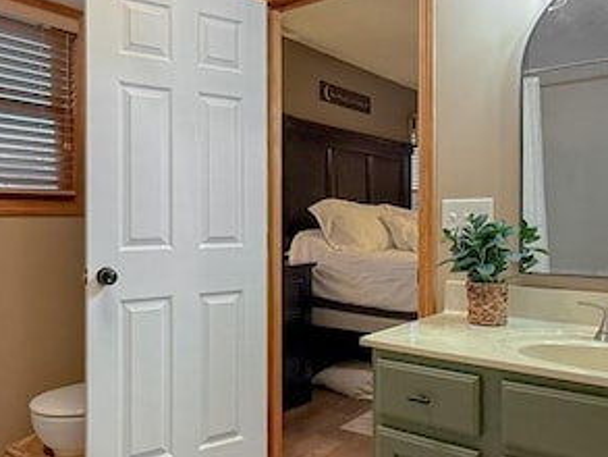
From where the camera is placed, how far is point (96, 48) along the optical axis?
6.55 feet

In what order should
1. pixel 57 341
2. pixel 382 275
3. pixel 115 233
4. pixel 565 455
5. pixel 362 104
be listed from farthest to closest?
1. pixel 362 104
2. pixel 382 275
3. pixel 57 341
4. pixel 115 233
5. pixel 565 455

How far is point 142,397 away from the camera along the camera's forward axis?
2.11 m

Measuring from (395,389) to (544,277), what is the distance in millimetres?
631

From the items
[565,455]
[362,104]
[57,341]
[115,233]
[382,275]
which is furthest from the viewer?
[362,104]

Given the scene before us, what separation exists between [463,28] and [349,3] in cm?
171

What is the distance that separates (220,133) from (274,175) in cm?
32

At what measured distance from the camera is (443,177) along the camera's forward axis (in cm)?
185

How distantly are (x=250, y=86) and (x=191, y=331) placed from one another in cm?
106

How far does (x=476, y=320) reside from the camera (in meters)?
1.61

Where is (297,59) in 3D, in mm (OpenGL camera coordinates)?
(-38, 1343, -4315)

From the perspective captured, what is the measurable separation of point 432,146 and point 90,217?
1.25m

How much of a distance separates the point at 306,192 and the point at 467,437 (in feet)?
10.4

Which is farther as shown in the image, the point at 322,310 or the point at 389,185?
the point at 389,185

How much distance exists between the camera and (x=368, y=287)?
140 inches

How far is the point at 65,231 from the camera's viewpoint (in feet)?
8.81

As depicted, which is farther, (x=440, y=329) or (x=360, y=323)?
(x=360, y=323)

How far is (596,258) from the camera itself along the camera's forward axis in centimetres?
157

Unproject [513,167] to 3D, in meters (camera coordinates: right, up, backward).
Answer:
(0.67, 0.20, -1.71)

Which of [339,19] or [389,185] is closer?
[339,19]

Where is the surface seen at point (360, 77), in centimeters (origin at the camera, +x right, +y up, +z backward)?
(52, 138, -496)

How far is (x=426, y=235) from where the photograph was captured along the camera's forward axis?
1882 mm

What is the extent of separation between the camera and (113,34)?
6.66 ft
